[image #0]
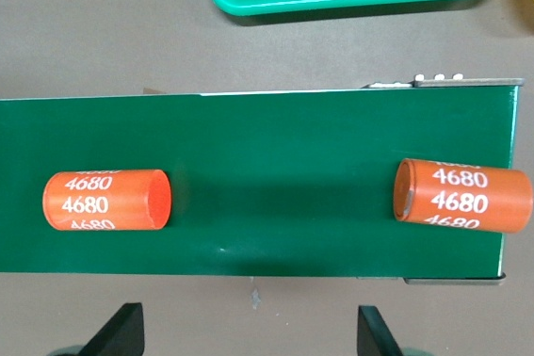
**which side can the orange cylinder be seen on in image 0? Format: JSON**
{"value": "right"}

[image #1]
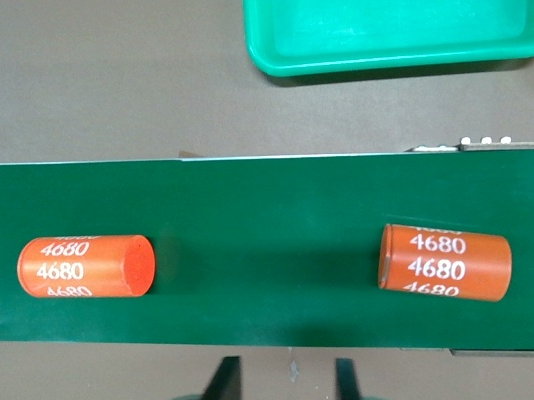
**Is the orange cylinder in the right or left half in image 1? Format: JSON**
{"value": "left"}

